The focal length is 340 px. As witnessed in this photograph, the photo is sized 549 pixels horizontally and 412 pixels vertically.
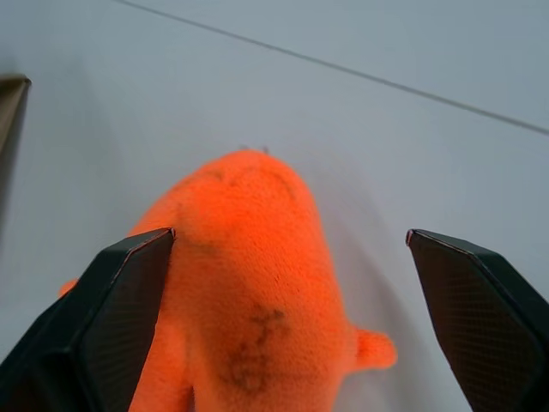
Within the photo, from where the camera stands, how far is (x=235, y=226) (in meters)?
0.095

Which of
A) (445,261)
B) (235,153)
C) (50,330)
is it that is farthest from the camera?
(235,153)

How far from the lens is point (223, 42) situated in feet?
0.781

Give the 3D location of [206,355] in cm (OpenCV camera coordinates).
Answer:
(-1.7, 4.0, 9.0)

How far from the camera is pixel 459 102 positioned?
18.1cm

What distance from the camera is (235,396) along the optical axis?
86mm

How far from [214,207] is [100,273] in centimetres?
3.8

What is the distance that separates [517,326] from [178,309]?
77 mm

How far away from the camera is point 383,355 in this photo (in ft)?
0.353

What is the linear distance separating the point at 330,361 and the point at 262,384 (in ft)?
0.061

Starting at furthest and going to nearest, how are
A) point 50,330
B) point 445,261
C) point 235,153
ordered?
point 235,153, point 445,261, point 50,330

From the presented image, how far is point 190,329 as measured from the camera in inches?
3.62

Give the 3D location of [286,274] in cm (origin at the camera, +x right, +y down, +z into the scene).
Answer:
(0.5, 1.8, 9.1)

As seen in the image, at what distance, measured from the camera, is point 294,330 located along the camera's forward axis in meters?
0.087

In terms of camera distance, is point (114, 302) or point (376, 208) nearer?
point (114, 302)

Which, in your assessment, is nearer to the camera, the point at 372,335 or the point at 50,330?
the point at 50,330

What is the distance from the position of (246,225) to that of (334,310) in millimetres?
34

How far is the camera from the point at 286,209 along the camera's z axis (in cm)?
10.0

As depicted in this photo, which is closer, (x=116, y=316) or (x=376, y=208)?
(x=116, y=316)

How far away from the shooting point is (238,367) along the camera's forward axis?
8.7cm

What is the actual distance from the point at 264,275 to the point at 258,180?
0.029m

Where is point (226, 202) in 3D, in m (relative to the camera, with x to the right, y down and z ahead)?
(-0.013, -0.001, 0.098)
